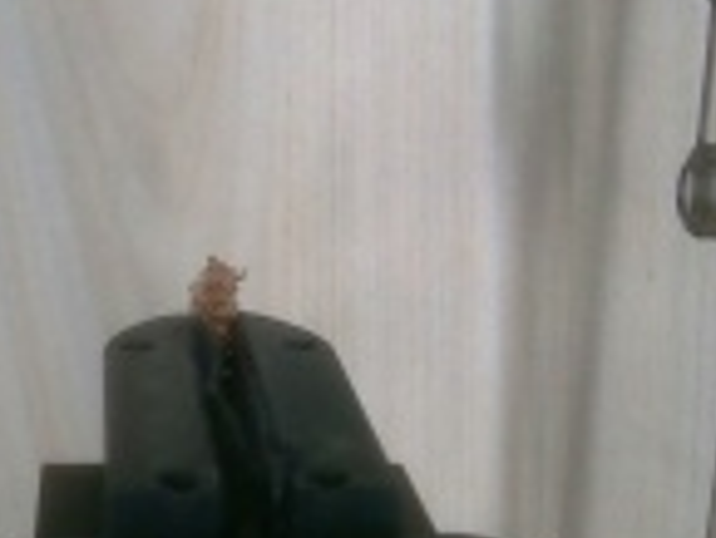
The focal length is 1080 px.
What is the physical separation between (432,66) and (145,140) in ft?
0.15

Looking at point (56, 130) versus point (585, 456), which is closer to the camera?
point (56, 130)

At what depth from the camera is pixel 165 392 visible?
0.307 feet

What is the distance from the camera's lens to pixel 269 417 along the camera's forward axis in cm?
9.0

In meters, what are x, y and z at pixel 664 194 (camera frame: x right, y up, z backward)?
(0.044, 0.011, -0.177)

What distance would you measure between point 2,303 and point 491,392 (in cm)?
8.1

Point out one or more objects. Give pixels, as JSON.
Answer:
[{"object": "tiny brown scrap", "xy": [214, 283]}]

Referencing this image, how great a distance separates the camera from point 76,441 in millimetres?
178

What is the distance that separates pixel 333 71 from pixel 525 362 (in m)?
0.06

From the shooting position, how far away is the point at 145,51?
0.539 ft

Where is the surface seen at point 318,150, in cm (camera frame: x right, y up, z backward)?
(-0.7, 1.8, -17.0)

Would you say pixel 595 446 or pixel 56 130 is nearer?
pixel 56 130

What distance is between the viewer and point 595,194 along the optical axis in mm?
176

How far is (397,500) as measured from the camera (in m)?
0.08

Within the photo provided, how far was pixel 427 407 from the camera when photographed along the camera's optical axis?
7.16 inches

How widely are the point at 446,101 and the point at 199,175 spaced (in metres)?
0.04

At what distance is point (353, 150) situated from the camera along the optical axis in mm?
171
